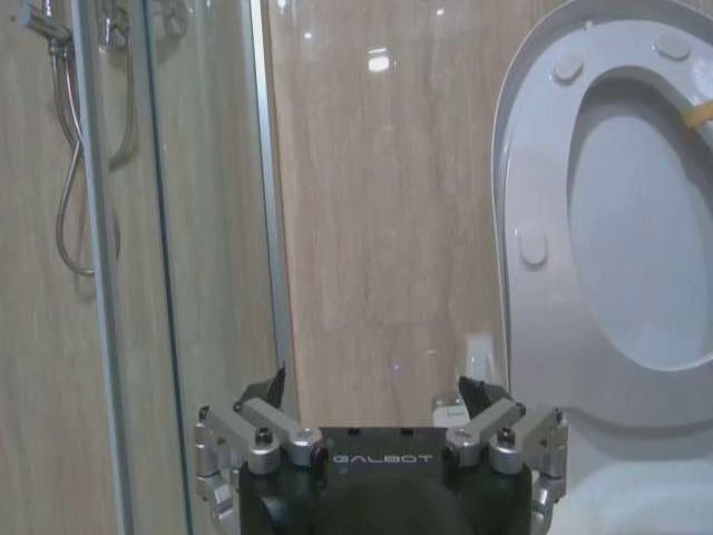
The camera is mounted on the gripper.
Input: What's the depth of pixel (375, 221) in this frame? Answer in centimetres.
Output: 84.8 centimetres
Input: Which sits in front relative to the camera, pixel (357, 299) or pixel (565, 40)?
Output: Pixel (565, 40)
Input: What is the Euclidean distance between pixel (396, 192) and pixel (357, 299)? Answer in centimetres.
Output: 20.8 centimetres
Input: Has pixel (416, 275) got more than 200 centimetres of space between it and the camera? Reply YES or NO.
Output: NO
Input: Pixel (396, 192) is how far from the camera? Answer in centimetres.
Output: 84.0 centimetres
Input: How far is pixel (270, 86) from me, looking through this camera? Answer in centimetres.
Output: 84.7 centimetres
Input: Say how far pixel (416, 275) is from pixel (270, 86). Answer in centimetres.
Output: 47.7 centimetres
